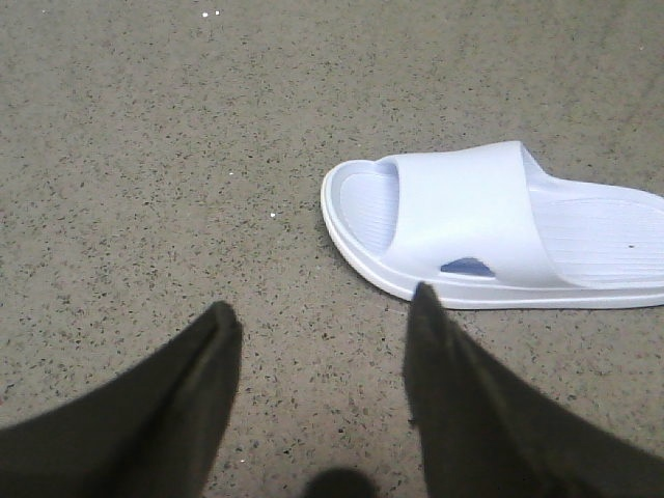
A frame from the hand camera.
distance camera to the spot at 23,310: 0.29 m
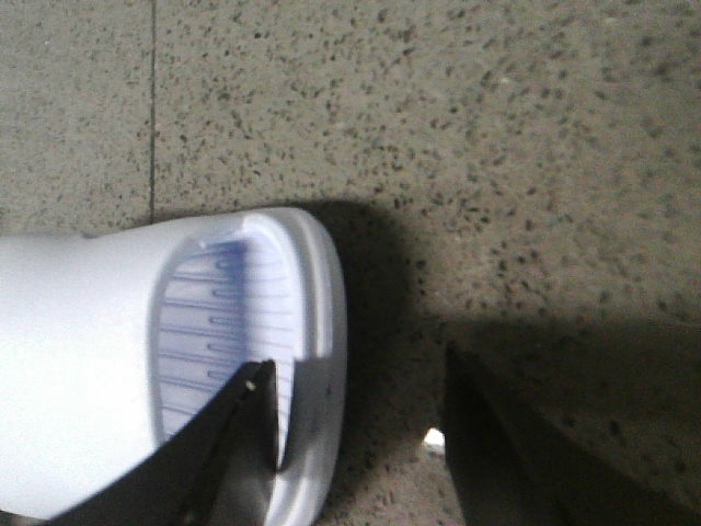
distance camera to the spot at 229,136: 0.19 m
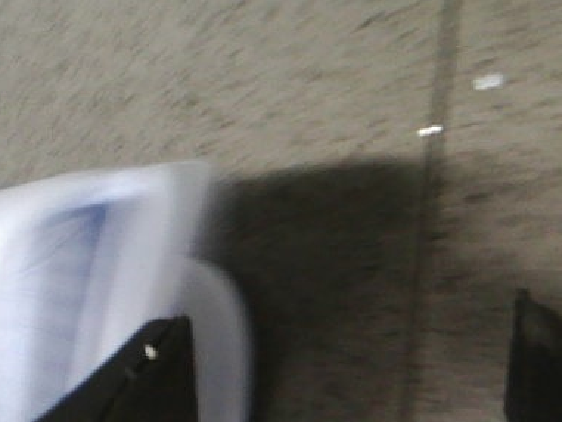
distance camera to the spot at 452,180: 0.19 m
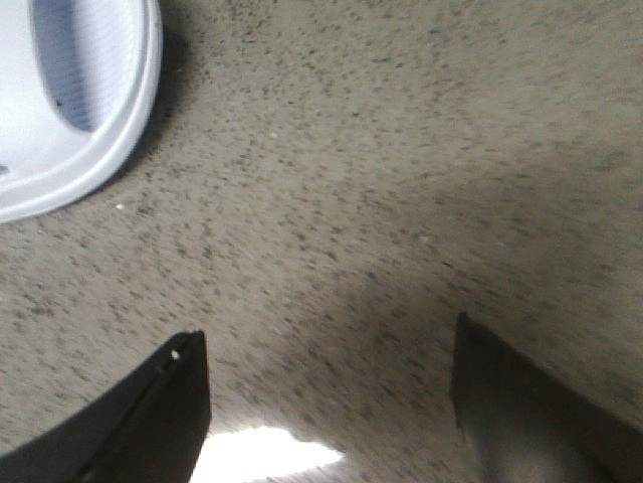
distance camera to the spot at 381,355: 0.20 m
